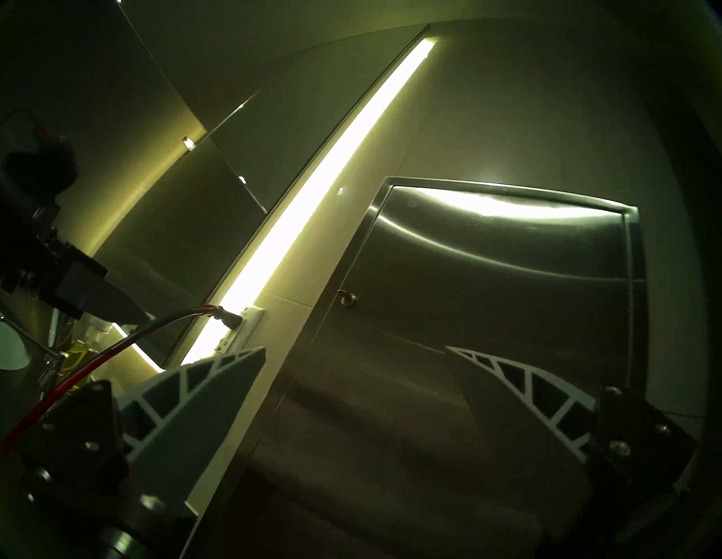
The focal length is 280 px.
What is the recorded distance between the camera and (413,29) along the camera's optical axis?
3.642ft

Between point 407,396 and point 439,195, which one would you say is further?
point 439,195

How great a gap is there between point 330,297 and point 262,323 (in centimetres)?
12.4

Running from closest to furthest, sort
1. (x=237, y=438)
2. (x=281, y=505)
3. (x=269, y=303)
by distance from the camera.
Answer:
1. (x=281, y=505)
2. (x=237, y=438)
3. (x=269, y=303)

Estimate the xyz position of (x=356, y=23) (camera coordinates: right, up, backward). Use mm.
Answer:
(-4, 1208, -1143)

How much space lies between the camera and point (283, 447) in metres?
0.314

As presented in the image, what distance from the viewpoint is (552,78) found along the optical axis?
1.972 ft

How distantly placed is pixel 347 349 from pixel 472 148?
461mm

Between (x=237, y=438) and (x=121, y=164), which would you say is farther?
(x=121, y=164)

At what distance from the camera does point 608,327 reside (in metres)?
0.272

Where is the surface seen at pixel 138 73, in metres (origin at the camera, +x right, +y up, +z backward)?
(-0.748, 0.688, -0.736)

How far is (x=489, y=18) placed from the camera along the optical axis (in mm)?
1011

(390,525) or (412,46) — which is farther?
(412,46)

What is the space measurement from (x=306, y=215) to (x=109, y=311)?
0.430m

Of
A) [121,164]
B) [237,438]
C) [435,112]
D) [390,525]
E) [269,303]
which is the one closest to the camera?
[390,525]

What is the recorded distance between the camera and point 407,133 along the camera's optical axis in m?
0.621

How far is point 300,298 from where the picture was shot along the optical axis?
1.462 ft

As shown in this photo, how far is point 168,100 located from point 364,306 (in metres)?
1.065

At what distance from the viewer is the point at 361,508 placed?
25.6cm

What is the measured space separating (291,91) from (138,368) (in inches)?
46.76

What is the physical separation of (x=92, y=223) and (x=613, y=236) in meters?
1.302

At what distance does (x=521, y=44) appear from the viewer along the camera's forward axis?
77.0 centimetres

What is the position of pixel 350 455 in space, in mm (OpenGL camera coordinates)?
(-8, -203, -291)
